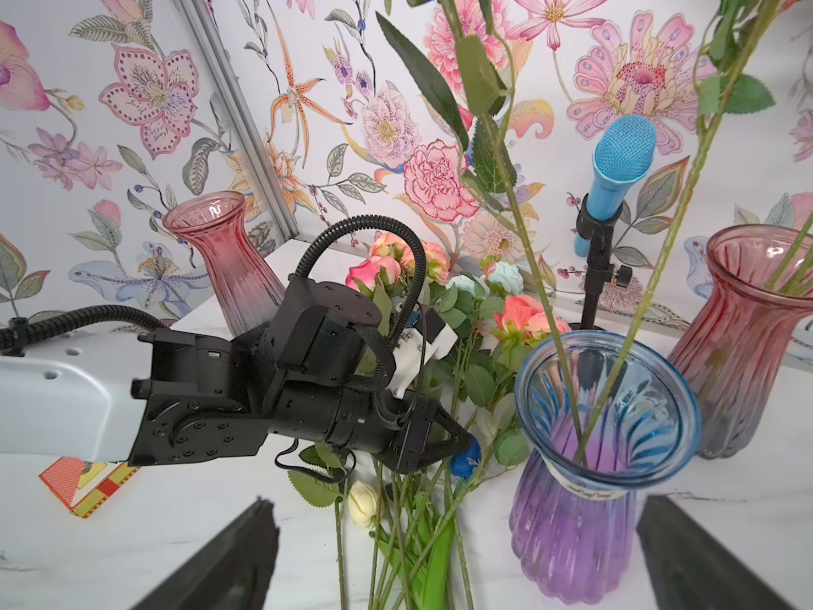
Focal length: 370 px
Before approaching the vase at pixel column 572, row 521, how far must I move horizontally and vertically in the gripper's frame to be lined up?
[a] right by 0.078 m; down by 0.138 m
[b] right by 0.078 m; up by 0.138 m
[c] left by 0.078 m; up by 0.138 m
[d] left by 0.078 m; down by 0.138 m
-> [a] right by 0.078 m; down by 0.138 m
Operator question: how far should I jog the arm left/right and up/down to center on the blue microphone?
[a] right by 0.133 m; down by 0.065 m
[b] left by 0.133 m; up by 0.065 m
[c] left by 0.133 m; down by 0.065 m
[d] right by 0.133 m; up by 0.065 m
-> [d] right by 0.133 m; up by 0.065 m
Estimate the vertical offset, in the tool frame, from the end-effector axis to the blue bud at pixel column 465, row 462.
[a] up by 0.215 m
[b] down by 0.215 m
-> [b] down by 0.215 m
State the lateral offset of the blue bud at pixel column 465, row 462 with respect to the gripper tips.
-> right by 0.008 m
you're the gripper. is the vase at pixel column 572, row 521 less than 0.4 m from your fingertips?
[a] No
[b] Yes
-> [b] Yes
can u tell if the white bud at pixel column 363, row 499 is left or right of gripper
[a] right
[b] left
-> [b] left
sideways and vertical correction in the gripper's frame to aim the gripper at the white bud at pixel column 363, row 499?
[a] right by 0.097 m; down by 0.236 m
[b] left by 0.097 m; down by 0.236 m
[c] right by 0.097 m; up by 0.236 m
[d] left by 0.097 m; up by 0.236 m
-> [b] left by 0.097 m; down by 0.236 m
